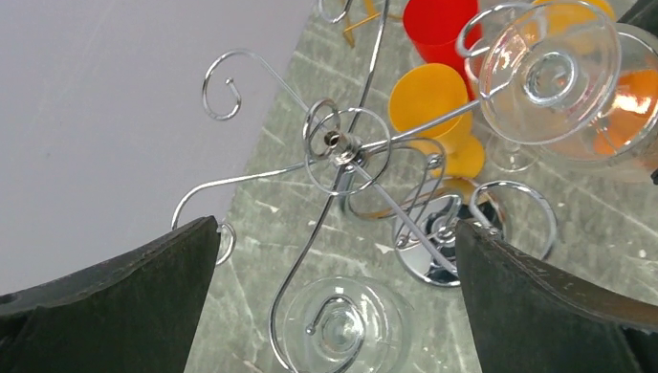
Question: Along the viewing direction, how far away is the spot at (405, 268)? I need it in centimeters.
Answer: 53.4 cm

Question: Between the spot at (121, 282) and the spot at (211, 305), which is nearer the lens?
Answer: the spot at (121, 282)

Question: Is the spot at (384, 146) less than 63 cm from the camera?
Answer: yes

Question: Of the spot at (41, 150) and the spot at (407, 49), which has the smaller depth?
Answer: the spot at (41, 150)

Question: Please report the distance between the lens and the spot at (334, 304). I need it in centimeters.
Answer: 57.0 cm

